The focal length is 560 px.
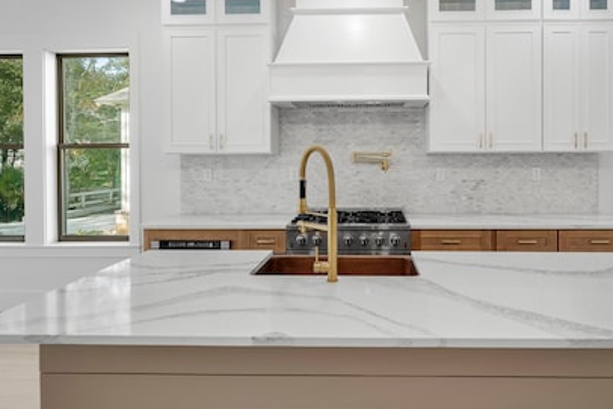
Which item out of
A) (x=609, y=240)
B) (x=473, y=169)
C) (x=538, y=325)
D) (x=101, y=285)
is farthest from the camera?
(x=473, y=169)

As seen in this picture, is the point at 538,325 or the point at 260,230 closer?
the point at 538,325

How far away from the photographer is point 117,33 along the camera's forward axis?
507 cm

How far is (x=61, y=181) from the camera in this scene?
540 centimetres

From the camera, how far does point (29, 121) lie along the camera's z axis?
5246mm

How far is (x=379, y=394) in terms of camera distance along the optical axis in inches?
64.5

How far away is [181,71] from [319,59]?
3.79ft

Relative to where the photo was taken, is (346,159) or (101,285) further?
(346,159)

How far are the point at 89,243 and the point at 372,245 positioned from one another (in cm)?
272

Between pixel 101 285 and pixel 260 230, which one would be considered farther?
pixel 260 230

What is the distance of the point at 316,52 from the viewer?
4252mm

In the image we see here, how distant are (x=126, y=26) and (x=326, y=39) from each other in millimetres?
1956

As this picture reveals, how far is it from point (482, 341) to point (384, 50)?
3203mm

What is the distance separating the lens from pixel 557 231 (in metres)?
3.95

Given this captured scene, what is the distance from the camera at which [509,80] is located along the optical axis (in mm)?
4226

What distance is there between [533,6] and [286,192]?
8.45 ft

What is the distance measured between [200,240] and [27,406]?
4.81 feet

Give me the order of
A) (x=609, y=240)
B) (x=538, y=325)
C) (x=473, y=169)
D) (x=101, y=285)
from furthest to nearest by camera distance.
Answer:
(x=473, y=169)
(x=609, y=240)
(x=101, y=285)
(x=538, y=325)

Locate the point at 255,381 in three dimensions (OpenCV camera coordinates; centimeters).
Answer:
(-14, 51, 168)

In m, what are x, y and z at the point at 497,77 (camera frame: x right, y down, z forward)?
(1.52, -1.01, 4.24)

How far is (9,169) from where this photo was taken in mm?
5519

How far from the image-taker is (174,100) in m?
4.62

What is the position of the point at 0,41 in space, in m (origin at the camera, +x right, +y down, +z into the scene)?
(-2.74, -1.48, 5.23)
